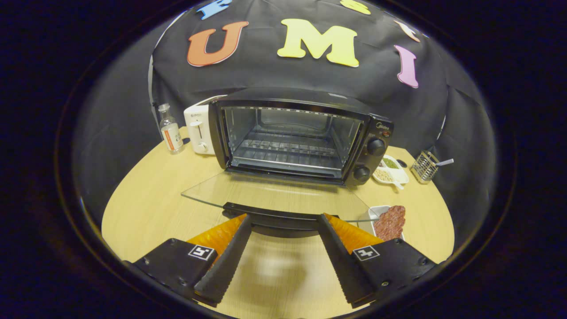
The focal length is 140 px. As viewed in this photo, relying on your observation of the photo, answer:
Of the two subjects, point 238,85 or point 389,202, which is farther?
point 238,85

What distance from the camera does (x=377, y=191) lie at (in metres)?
0.305

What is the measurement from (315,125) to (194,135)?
0.372 metres

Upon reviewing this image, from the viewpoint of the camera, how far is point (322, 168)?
0.998ft

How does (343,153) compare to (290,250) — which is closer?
(290,250)

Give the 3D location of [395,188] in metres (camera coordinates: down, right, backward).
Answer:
(0.087, 0.303, -0.308)

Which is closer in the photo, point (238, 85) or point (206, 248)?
point (206, 248)

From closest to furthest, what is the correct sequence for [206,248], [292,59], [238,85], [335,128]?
[206,248]
[335,128]
[292,59]
[238,85]

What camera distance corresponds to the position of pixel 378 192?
0.985 feet

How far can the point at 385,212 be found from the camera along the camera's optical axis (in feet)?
0.698

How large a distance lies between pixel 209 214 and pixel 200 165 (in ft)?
0.587

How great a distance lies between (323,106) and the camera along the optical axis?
202 millimetres

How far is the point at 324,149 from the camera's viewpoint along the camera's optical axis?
359 millimetres

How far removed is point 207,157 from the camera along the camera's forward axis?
1.226ft

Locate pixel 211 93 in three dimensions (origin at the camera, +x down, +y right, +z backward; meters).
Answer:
(-0.346, -0.341, -0.497)

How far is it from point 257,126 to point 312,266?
0.446 meters

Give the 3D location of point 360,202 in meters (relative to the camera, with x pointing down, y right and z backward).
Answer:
(0.105, 0.163, -0.278)

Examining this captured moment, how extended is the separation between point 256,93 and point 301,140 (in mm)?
202

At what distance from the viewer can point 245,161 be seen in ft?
1.005

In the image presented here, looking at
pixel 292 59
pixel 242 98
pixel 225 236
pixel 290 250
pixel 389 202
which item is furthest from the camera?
pixel 292 59

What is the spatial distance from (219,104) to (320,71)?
18.55 inches

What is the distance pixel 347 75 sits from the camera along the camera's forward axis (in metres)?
0.456

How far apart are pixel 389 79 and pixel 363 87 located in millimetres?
170
